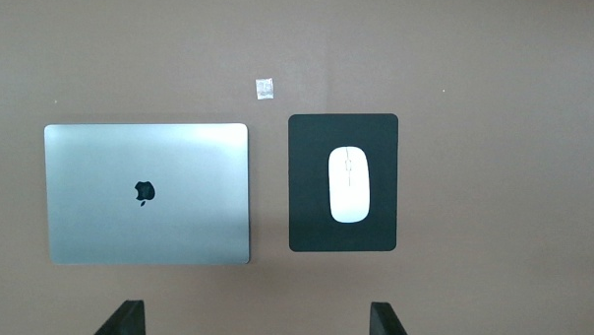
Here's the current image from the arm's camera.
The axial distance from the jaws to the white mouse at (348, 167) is 40.8 centimeters.
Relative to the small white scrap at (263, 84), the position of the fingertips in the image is lower.
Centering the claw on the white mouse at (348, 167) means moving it 10.8 centimeters right and 2.5 centimeters up.
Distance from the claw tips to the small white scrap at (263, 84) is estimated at 43.7 centimeters.
